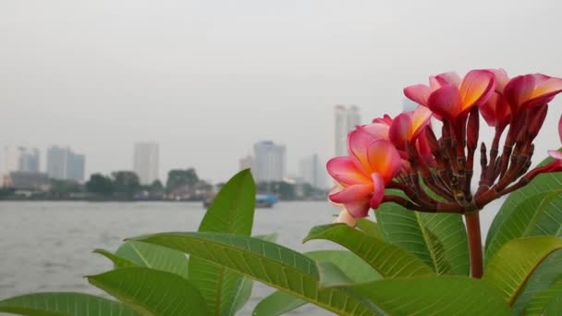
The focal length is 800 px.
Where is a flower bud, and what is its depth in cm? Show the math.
Position in the image: (472, 129)
Edge pixels: (471, 150), (475, 107)
Apparent size = √((475 - 471)² + (150 - 107)²) = 43 px
Actual size ≈ 3.5 cm
Distance from the camera = focal length · actual size / apparent size = 800 · 3.5 / 43 = 65.1 cm
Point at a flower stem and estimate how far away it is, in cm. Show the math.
Position in the image: (474, 244)
Edge pixels: (471, 212), (477, 278)
Apparent size = √((477 - 471)² + (278 - 212)²) = 66 px
Actual size ≈ 5.2 cm
Distance from the camera = focal length · actual size / apparent size = 800 · 5.2 / 66 = 63.0 cm
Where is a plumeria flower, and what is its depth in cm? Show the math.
Position in the image: (453, 92)
Edge pixels: (409, 98), (494, 84)
Apparent size = √((494 - 409)² + (98 - 84)²) = 86 px
Actual size ≈ 6.9 cm
Distance from the camera = focal length · actual size / apparent size = 800 · 6.9 / 86 = 64.2 cm
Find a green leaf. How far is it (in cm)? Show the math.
Position in the image: (372, 250)
Edge pixels: (312, 227), (432, 273)
Apparent size = √((432 - 312)² + (273 - 227)²) = 129 px
Actual size ≈ 9.8 cm
Distance from the camera = focal length · actual size / apparent size = 800 · 9.8 / 129 = 60.8 cm
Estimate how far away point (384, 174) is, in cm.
61.9
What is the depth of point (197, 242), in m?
0.549
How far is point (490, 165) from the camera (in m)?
0.637
